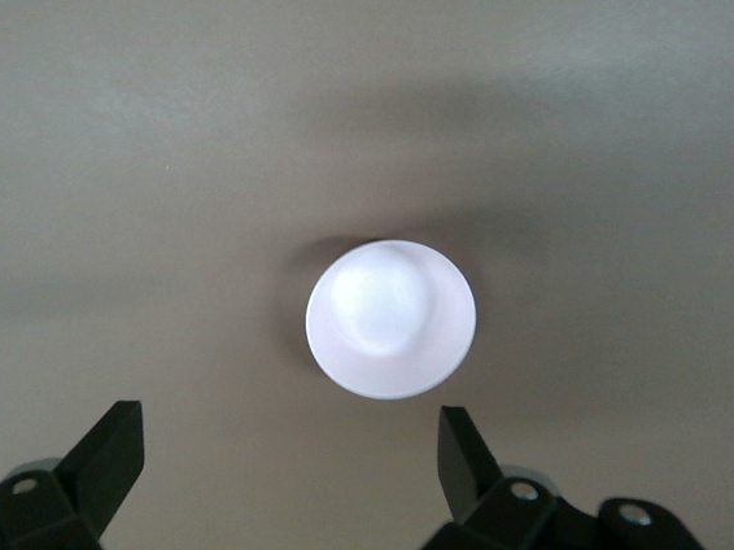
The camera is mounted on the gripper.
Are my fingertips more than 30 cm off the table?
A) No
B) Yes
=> A)
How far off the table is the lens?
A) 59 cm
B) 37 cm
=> B)
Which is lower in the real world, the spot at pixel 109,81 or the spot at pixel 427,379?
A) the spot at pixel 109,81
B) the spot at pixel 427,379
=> A)
